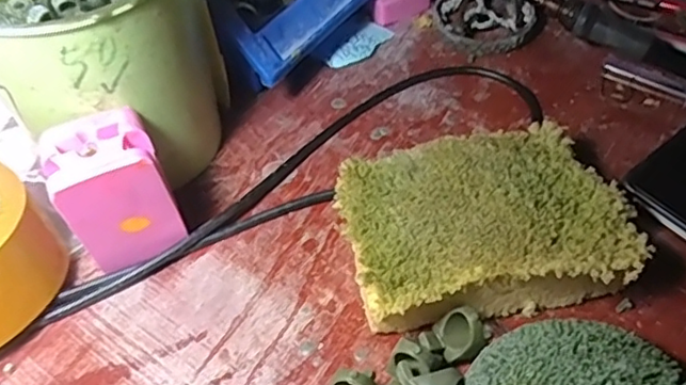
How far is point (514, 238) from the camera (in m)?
0.298
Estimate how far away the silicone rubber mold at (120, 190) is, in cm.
31.5
